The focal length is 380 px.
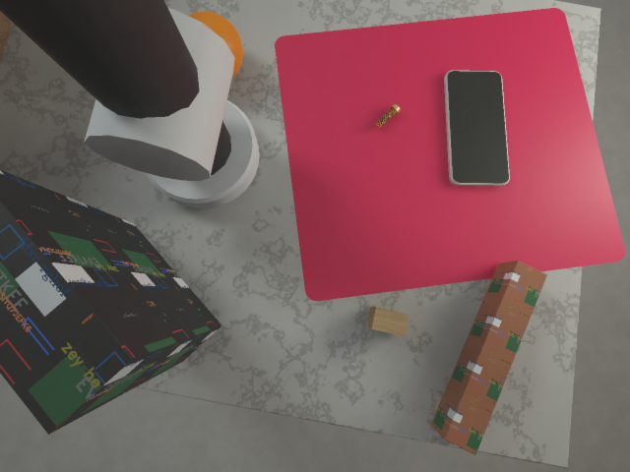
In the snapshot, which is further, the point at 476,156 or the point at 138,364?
the point at 476,156

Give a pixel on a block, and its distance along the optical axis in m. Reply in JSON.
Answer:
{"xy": [388, 321], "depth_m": 0.403}

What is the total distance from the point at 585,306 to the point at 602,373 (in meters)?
0.221

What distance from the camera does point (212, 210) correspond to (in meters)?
0.453

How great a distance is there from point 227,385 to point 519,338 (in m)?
0.319

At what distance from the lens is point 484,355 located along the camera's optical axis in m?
0.391

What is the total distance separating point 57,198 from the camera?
30.3 cm

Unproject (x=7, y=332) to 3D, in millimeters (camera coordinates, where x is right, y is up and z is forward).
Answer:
(-173, -54, 212)

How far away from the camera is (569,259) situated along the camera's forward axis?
1.483 ft

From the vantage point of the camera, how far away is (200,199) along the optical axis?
41.9 centimetres

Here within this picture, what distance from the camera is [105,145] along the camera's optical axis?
0.300 metres

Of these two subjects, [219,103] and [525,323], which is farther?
[525,323]

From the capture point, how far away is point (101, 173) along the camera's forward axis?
457 millimetres

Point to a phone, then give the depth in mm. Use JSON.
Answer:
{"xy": [475, 128], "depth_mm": 466}

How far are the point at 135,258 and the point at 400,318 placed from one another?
27.3cm

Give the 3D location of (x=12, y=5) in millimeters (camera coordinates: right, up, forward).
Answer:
(-137, 105, 171)

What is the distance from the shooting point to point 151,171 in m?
0.359

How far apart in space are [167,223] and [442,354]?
0.356 m

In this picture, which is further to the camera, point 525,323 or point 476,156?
point 476,156

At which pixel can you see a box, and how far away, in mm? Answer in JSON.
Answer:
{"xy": [85, 305], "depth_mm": 215}
